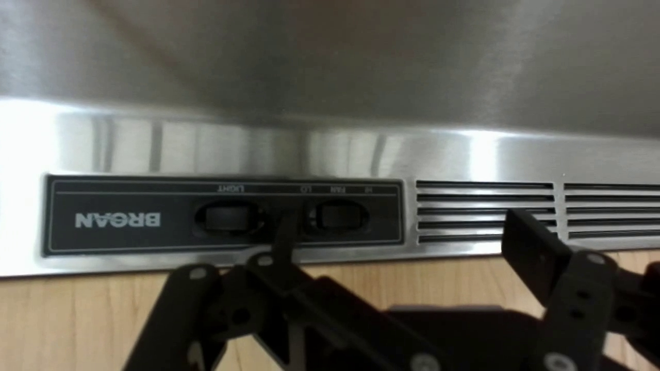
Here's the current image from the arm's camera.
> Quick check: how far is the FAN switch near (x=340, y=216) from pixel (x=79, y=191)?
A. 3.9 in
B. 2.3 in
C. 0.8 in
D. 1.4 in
A
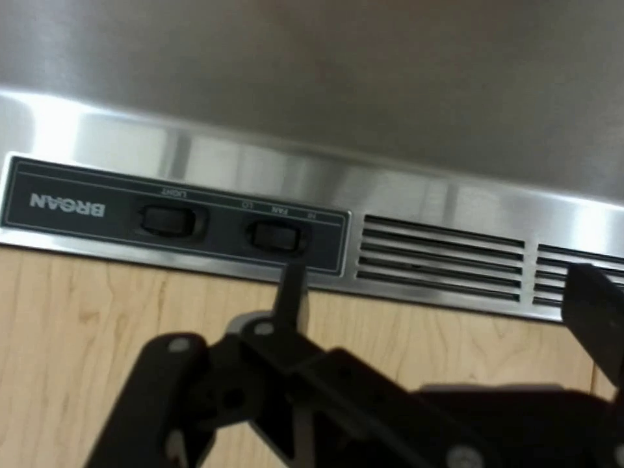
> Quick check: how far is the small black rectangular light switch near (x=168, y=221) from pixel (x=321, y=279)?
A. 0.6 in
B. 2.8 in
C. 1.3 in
B
